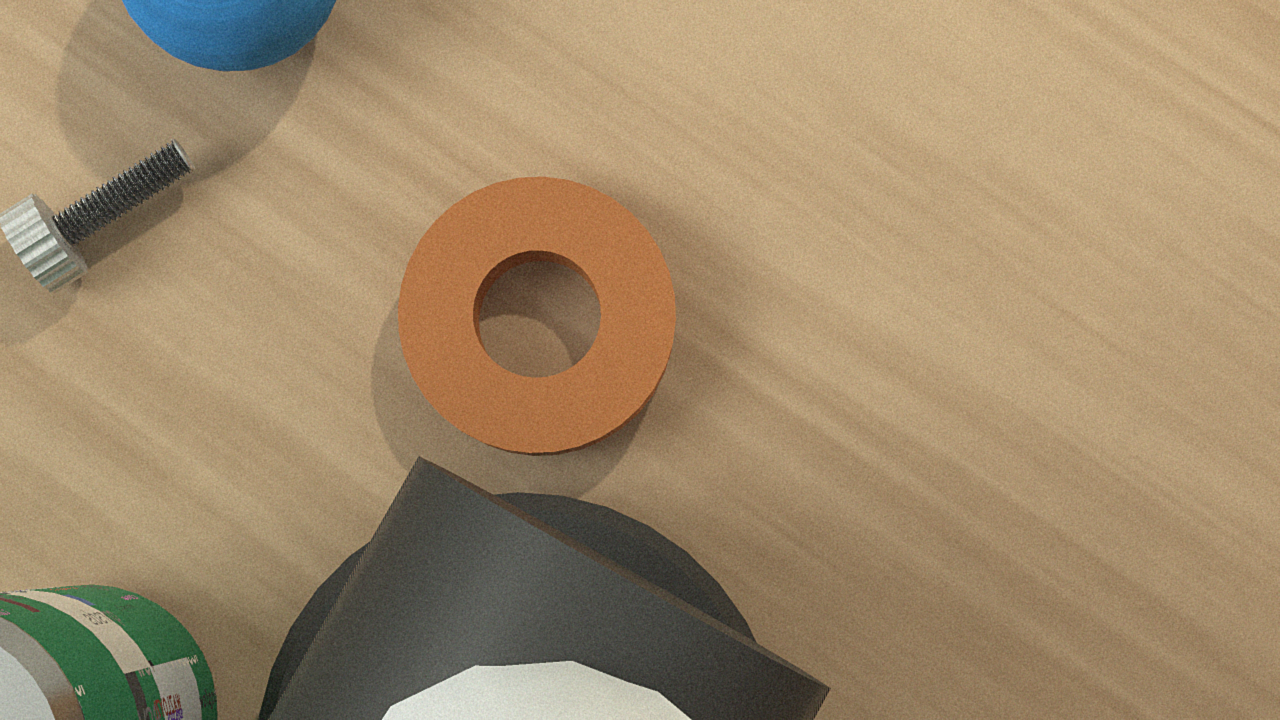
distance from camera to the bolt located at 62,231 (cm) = 48.8
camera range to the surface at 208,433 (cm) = 49.9
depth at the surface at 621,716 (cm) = 30.5
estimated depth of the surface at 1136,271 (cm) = 50.3
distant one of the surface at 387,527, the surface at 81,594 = surface at 81,594
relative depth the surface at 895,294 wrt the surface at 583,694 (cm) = 18.1
